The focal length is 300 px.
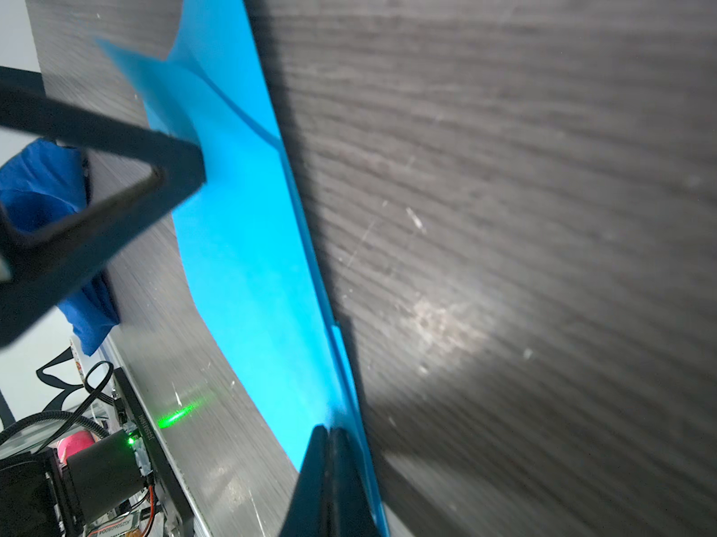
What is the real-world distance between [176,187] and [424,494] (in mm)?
116

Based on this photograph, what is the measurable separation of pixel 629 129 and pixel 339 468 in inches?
3.19

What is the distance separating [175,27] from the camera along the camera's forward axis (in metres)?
0.098

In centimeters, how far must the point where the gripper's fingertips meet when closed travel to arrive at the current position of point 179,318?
12.8

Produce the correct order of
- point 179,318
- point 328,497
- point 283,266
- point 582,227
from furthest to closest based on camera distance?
point 179,318, point 283,266, point 328,497, point 582,227

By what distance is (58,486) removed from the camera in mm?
247

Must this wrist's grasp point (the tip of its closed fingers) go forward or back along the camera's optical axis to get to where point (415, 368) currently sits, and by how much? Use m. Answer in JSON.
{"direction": "back", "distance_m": 0.023}

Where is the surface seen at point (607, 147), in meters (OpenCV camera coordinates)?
(0.033, -0.015, 0.043)

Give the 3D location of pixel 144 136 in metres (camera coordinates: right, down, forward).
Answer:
(-0.066, -0.038, 0.088)

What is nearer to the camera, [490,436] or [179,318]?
[490,436]

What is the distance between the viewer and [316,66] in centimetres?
6.7

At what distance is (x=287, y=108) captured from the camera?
7.5 cm

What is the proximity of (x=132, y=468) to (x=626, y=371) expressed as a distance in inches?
15.66

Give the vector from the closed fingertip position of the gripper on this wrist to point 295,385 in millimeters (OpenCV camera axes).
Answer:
(-14, -14, 8)

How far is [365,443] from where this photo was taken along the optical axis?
0.086 m

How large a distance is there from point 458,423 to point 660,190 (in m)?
0.051

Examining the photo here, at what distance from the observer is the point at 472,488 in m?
0.068

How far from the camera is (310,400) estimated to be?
0.098 m

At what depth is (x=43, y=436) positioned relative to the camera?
0.910ft

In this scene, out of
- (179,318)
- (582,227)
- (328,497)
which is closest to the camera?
(582,227)

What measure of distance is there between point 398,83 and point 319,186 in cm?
2.8

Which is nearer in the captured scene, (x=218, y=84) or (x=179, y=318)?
(x=218, y=84)

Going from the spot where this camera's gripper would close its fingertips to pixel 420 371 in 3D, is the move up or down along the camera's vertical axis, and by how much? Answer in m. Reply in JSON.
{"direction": "up", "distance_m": 0.029}

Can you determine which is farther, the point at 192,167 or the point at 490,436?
the point at 192,167

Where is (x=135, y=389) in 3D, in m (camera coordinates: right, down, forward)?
(-0.255, 0.129, 0.323)

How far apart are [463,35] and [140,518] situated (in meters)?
0.453

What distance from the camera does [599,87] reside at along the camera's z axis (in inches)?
1.65
